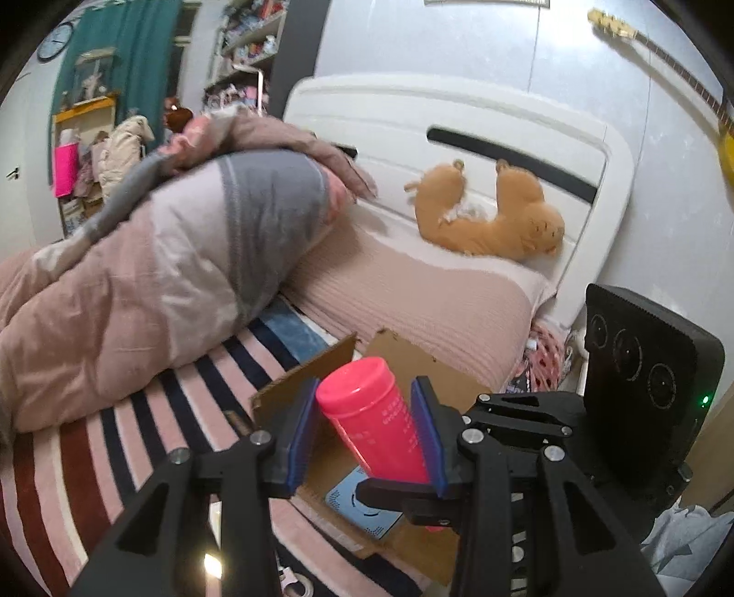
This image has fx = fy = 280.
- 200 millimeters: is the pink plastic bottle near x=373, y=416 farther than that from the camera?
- No.
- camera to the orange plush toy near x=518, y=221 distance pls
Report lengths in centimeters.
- ~56.9 centimeters.
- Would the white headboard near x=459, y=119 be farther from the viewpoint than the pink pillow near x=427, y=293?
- Yes.
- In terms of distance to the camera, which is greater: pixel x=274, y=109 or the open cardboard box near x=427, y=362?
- Pixel x=274, y=109.
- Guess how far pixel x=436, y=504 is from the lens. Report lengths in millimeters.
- ~88 millimeters.
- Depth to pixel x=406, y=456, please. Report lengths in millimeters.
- ~106 millimeters.
